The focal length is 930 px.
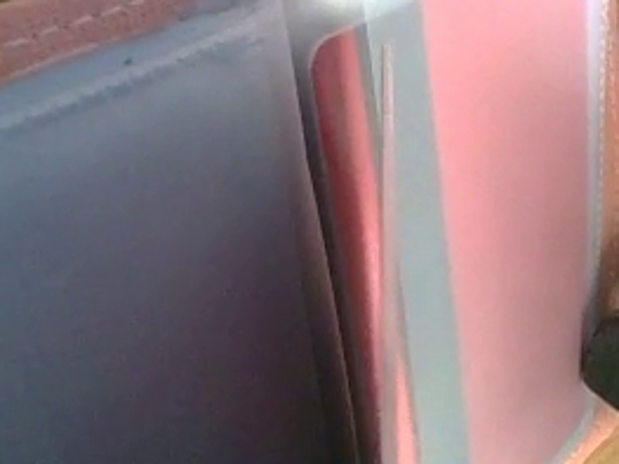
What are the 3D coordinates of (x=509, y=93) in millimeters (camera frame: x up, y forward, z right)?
(18, 120, 26)

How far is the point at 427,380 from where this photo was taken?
4.65 inches

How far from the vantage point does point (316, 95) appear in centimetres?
9.3

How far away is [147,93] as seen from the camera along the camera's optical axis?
7.8cm

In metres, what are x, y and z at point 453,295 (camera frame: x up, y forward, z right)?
(-0.008, 0.119, 0.019)

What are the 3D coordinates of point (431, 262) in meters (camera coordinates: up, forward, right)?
(-0.004, 0.113, 0.015)

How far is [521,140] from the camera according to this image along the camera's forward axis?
0.410 ft

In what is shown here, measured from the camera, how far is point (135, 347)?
81mm

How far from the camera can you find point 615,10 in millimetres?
141

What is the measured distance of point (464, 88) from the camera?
0.367 feet

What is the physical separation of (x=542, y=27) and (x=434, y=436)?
57 mm

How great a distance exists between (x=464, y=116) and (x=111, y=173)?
0.051m

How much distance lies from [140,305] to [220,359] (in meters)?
0.012

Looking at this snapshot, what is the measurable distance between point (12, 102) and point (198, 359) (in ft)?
0.098

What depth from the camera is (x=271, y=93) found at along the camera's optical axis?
88 mm

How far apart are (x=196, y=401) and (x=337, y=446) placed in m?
0.024

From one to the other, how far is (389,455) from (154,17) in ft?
0.182

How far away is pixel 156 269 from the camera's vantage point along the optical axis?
8.1 centimetres
